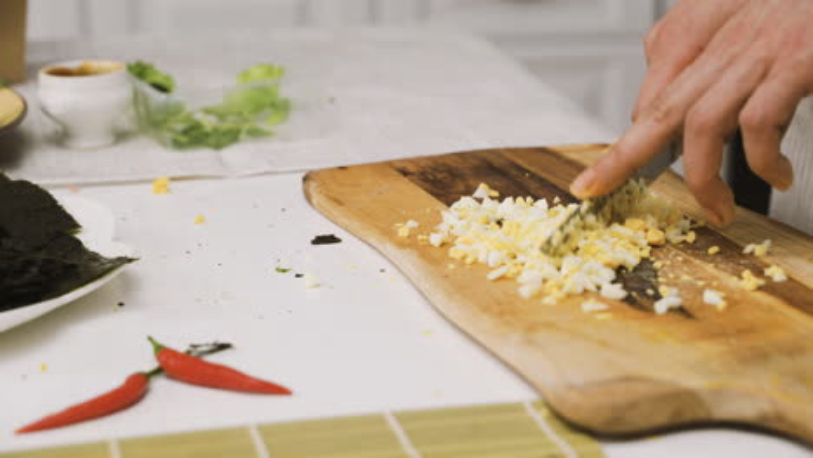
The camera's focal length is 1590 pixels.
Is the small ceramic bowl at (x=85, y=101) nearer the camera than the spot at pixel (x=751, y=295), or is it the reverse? The spot at pixel (x=751, y=295)
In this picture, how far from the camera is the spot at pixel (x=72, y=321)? ~82.5 centimeters
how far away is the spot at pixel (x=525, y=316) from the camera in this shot ~80.6 centimeters
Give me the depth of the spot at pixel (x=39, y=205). ~89.0 centimeters
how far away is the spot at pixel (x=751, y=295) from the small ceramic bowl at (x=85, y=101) ~52.9 centimeters
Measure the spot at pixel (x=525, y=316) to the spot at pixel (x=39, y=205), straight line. ~28.5 centimeters
